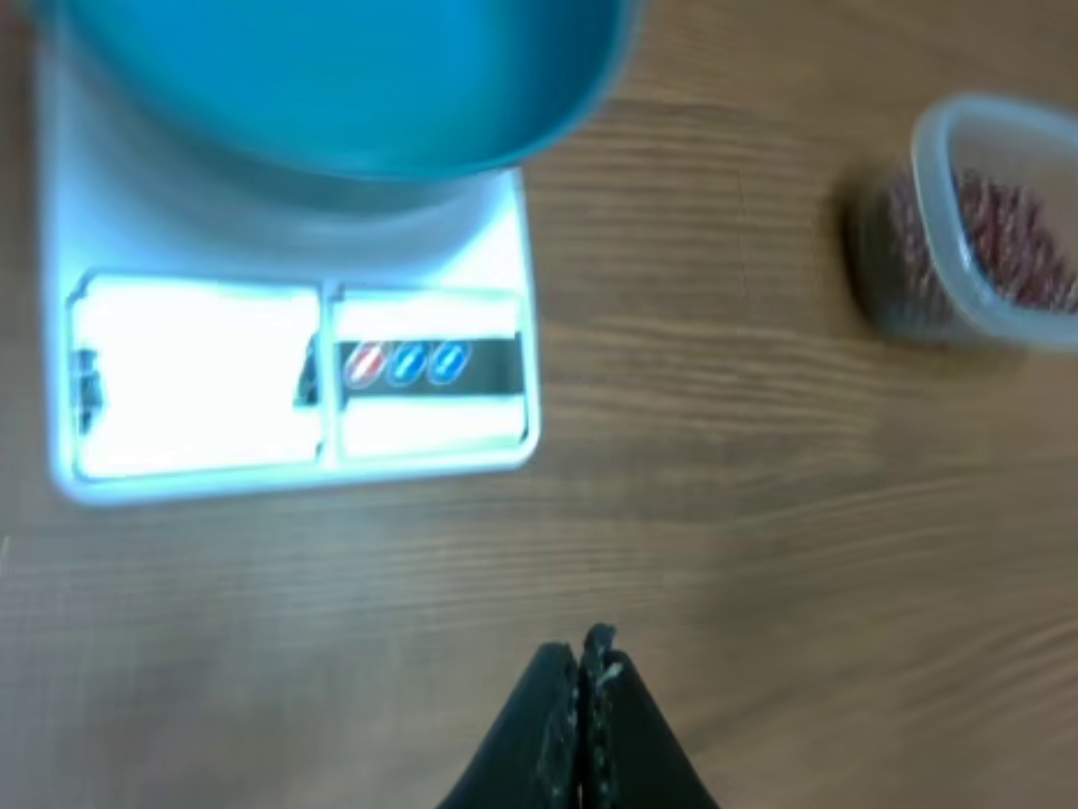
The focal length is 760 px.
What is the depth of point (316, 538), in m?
0.252
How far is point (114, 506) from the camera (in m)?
0.228
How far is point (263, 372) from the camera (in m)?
0.238
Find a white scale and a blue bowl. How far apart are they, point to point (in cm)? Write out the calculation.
White scale: pixel (221, 256), depth ≈ 23.5 cm
Blue bowl: pixel (348, 89), depth ≈ 24.8 cm
Difference across the image ≈ 6.8 cm
Depth difference = 24.8 - 23.5 = 1.3 cm
Distance = sqrt(difference across the image^2 + depth difference^2) = sqrt(6.8^2 + 1.3^2) = 6.9 cm
